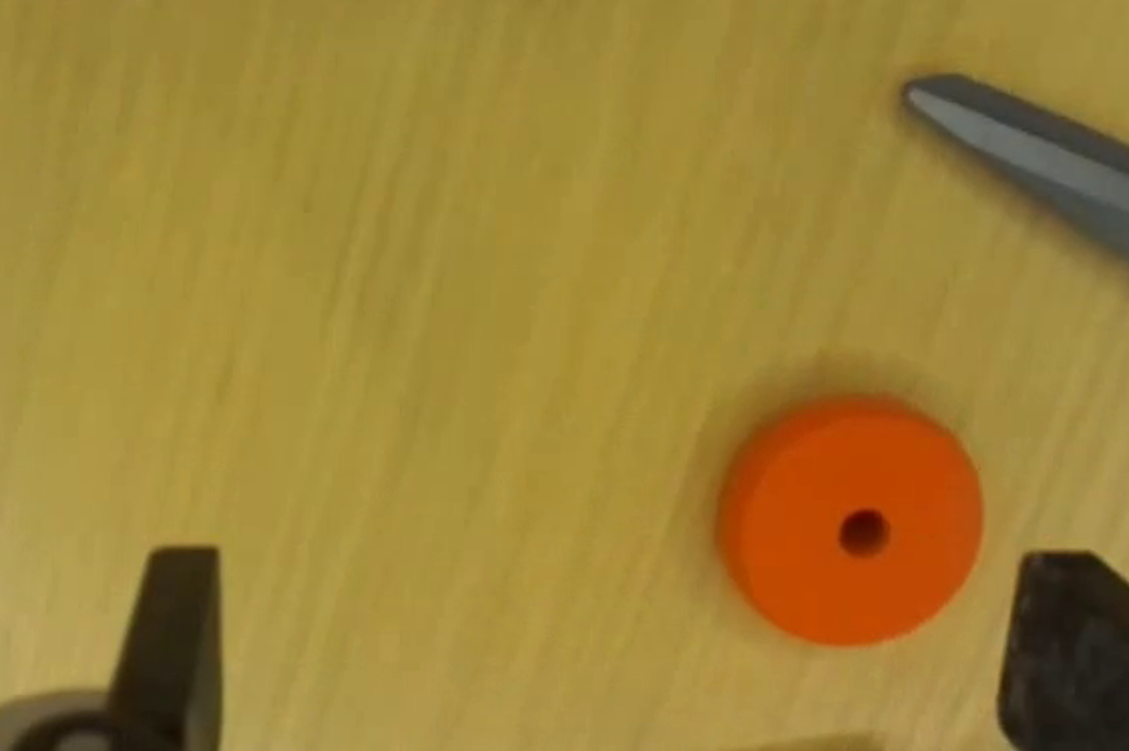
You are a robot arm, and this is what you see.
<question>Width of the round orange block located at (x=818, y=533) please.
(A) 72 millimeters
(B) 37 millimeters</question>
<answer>B</answer>
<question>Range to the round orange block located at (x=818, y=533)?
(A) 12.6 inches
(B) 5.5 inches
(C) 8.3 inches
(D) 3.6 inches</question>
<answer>C</answer>
